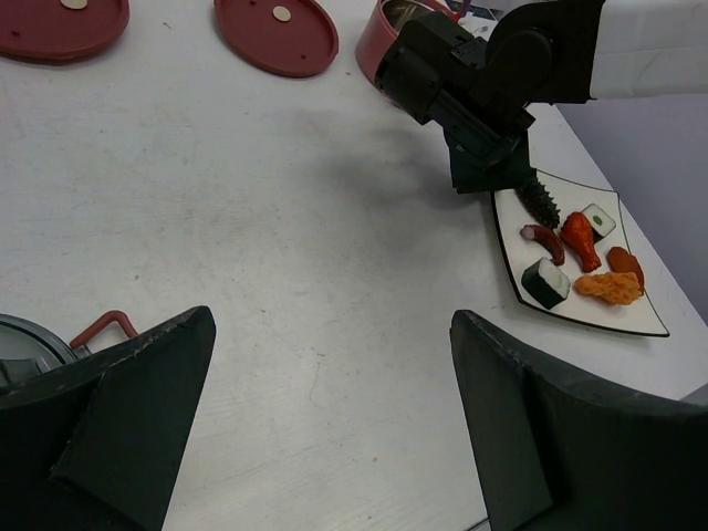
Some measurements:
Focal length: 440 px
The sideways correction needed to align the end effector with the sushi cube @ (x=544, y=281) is 20.0 cm to the right.
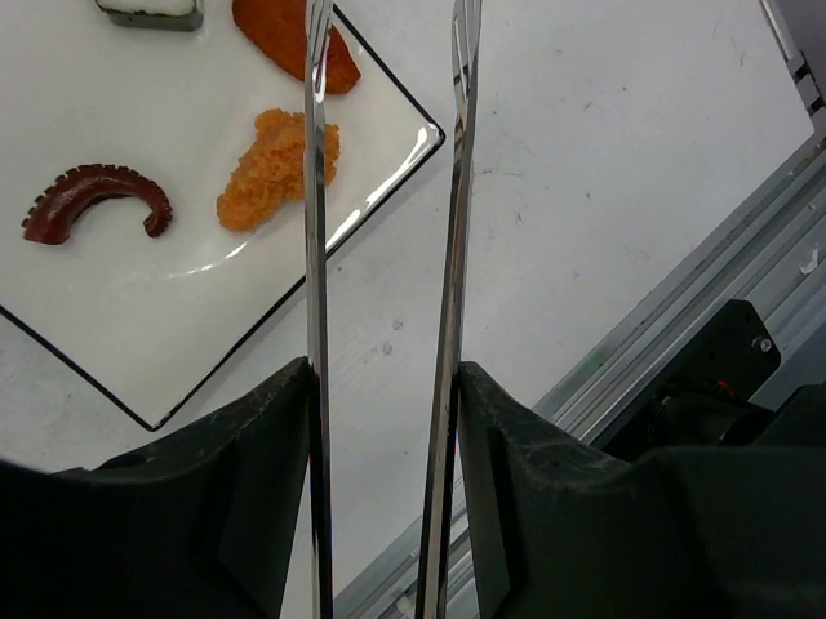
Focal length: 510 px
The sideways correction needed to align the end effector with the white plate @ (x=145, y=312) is 12.4 cm to the left.
